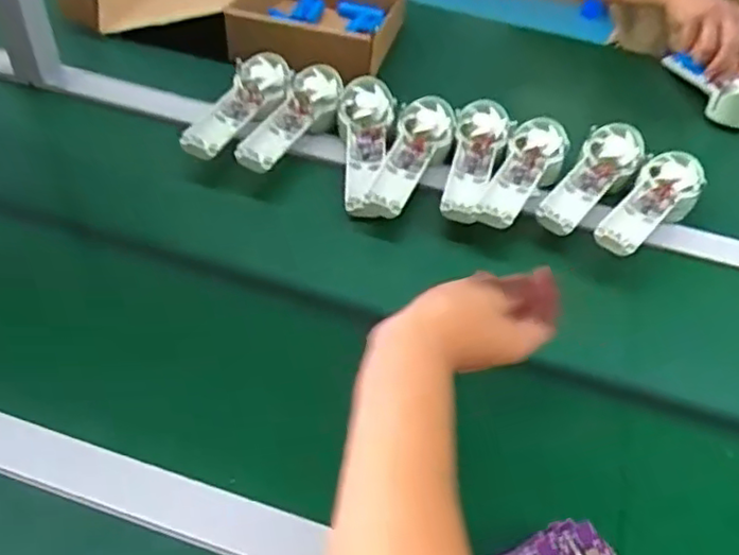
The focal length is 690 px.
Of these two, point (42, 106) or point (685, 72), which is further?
point (685, 72)

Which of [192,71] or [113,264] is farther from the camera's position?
[192,71]

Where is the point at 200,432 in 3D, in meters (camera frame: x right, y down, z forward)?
(-0.169, 0.155, 0.695)

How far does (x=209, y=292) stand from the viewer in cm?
66.1

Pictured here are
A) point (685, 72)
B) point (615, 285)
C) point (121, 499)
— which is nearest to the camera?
point (121, 499)

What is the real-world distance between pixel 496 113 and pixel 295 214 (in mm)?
258

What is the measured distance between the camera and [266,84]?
30.91 inches

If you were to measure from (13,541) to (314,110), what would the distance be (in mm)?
505

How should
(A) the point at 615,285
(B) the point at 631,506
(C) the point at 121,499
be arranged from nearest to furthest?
(C) the point at 121,499 < (B) the point at 631,506 < (A) the point at 615,285

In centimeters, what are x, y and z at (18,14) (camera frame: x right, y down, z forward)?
(-41.0, -30.7, 81.9)

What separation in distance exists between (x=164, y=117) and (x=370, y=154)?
0.844ft

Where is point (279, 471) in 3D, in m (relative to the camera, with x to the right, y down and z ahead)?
(-0.089, 0.191, 0.683)

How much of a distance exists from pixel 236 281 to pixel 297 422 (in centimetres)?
15.2

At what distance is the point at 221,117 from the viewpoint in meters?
0.766

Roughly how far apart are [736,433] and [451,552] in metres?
0.294

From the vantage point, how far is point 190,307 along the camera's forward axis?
669 mm

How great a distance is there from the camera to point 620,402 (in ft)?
1.885

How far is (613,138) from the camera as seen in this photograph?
753mm

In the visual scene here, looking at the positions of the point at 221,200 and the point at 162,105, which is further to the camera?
the point at 162,105

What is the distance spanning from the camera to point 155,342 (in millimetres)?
696

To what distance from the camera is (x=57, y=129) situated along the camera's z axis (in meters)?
0.797

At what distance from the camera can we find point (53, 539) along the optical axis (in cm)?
46.5

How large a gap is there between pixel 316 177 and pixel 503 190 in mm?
196
